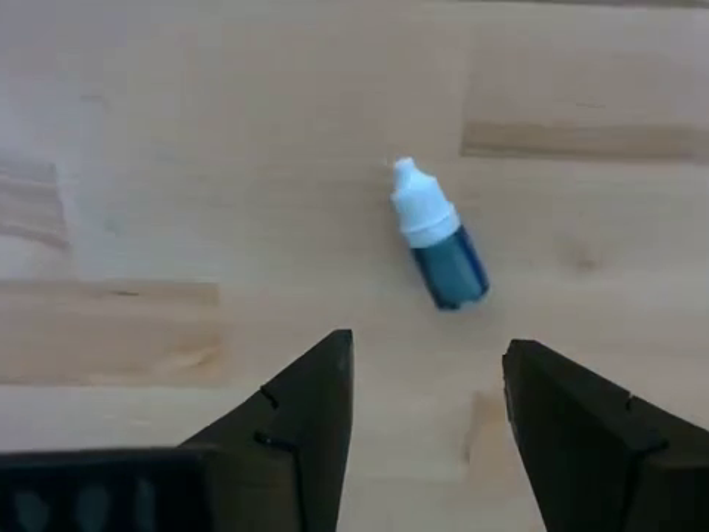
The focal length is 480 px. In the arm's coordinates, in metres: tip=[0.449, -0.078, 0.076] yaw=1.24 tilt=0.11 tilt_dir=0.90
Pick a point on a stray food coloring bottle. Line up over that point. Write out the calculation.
Stray food coloring bottle: pixel (439, 251)
Where the gripper would land: (403, 263)
Error right in the image ≈ 0.009 m
Error up in the image ≈ 0.010 m
Image right, in the arm's axes = (cos(yaw), sin(yaw)) = (cos(1.24), sin(1.24)) = (0.325, 0.946)
Image up, in the arm's axes = (-sin(yaw), cos(yaw)) = (-0.946, 0.325)
Move = error right · image right + error up · image up = 0.009 · (0.325, 0.946) + 0.010 · (-0.946, 0.325) = (-0.007, 0.012) m
Target = tip + move = (0.449, -0.078) + (-0.007, 0.012) = (0.442, -0.066) m
Distance to move = √((-0.007)² + 0.012²) = 0.014 m
Lined up before moving (within 0.02 m)? 0.014 < 0.02, so yes
